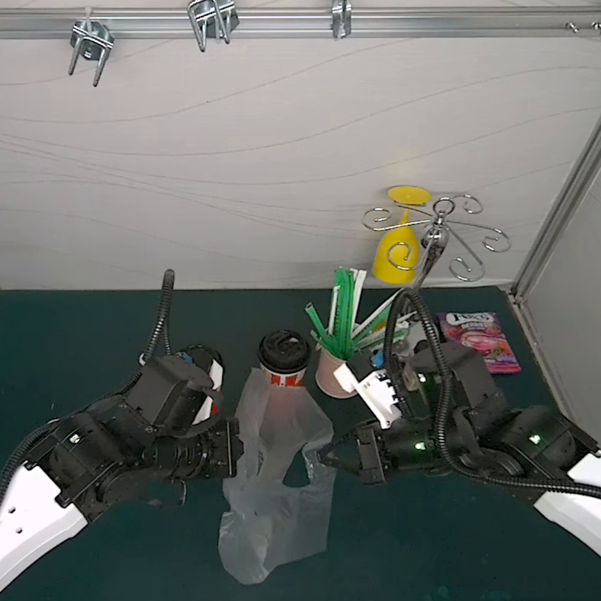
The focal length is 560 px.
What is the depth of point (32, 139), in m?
0.985
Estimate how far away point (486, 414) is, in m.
0.545
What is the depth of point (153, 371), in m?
0.518
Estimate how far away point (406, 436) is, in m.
0.615
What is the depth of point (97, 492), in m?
0.467
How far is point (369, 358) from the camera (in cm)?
65.0
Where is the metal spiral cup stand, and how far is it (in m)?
(440, 229), 0.925 m
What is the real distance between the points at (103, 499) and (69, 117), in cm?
72.8
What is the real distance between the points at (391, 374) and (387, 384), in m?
0.015
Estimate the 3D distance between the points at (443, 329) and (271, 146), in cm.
51.1
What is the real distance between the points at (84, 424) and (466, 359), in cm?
36.6
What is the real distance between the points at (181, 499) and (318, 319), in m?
0.466
